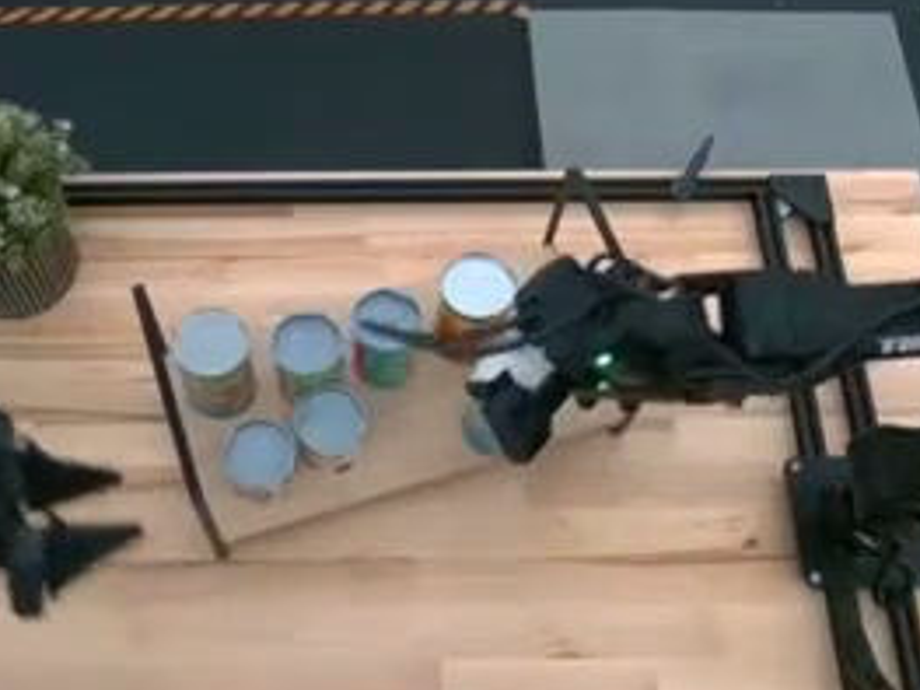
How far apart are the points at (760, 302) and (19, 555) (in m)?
0.495
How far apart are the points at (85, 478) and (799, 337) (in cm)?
51.7
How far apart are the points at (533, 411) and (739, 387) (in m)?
0.158
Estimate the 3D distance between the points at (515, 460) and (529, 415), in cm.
3.7
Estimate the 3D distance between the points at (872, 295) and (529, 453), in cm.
25.1
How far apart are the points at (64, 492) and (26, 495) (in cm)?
2.9
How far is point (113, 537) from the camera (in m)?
0.778
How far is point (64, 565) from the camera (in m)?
0.766
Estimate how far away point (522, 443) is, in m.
0.805
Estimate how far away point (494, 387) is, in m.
0.817
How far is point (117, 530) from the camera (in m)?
0.778
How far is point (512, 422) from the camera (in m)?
0.797
